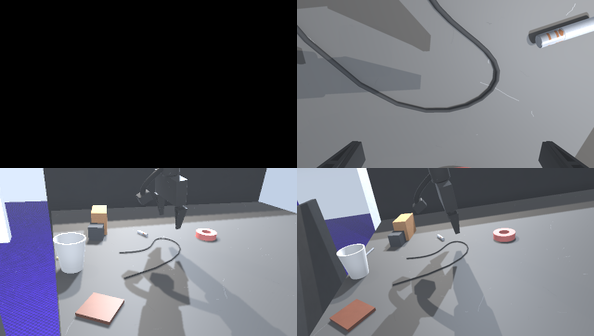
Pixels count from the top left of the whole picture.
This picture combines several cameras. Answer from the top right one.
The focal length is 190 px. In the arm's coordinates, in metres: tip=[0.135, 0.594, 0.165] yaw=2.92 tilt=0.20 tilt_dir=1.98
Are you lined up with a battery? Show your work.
Battery: pixel (565, 32)
Spot straight below the gripper: (440, 78)
Offset right in the picture: about 0.094 m
Offset up in the picture: about 0.038 m
Picture right, in the arm's axes = (cos(yaw), sin(yaw)) = (cos(2.92), sin(2.92)) = (-0.976, 0.220)
Picture up, in the arm's axes = (-sin(yaw), cos(yaw)) = (-0.220, -0.976)
Move = offset right * picture right + offset up * picture up = 0.094 * (-0.976, 0.220) + 0.038 * (-0.220, -0.976) = (-0.100, -0.016) m
Goal = tip + move = (0.135, 0.594) + (-0.100, -0.016) = (0.035, 0.578) m
Length of the move = sqrt((-0.100)^2 + (-0.016)^2) = 0.101 m
Lined up (within 0.02 m)? 0.101 >= 0.02, so no
